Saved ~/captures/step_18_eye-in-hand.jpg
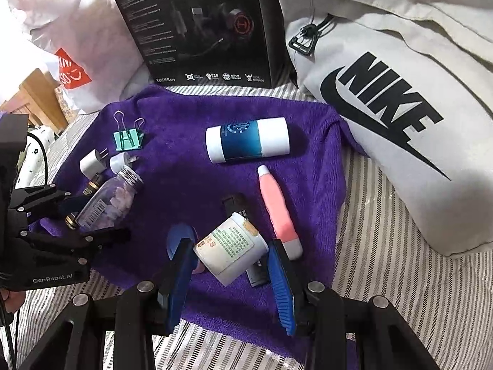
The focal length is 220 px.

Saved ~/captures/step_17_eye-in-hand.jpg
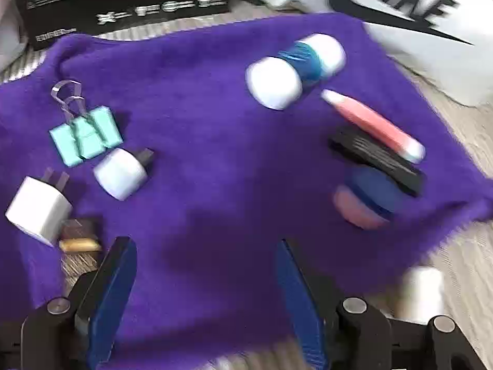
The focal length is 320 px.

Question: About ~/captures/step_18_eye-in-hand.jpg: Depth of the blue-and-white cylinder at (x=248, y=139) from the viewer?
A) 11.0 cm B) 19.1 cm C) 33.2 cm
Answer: B) 19.1 cm

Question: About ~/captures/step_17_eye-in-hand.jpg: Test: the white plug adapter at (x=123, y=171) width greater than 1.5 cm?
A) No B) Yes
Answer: B) Yes

